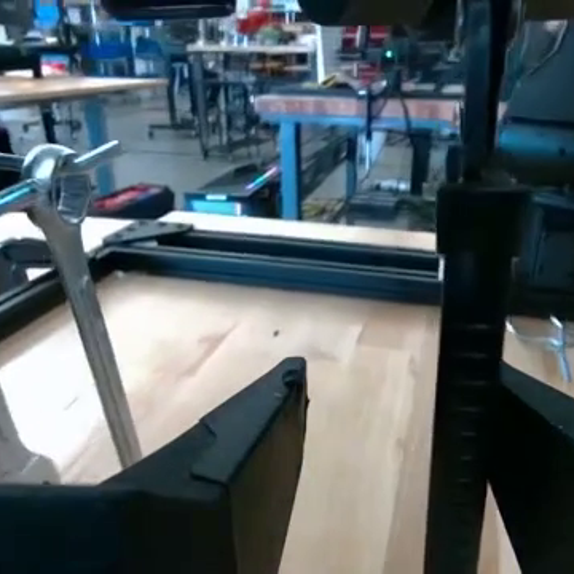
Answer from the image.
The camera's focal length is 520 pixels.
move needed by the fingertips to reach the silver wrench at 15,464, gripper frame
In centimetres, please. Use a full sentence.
Relative to the jaws and in their own frame, the silver wrench at 15,464 is 12.1 cm left, 5.7 cm down and 4.3 cm forward.
